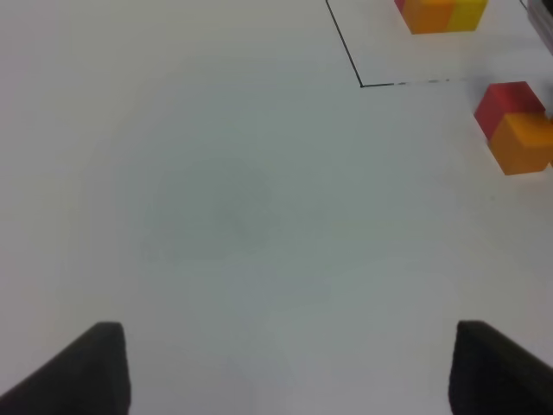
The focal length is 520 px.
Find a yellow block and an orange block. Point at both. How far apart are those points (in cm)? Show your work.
Yellow block: at (469, 21), depth ≈ 59.6 cm
Orange block: at (521, 146), depth ≈ 45.2 cm
Difference in the image plane ≈ 15.9 cm
Depth difference = 59.6 − 45.2 = 14.4 cm
Total distance = √(difference in the image plane² + depth difference²) = √(15.9² + 14.4²) = 21.5 cm
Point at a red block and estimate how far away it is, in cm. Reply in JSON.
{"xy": [511, 97], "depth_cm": 48.5}
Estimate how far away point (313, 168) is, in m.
0.473
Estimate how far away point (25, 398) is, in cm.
8.7
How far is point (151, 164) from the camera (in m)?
0.463
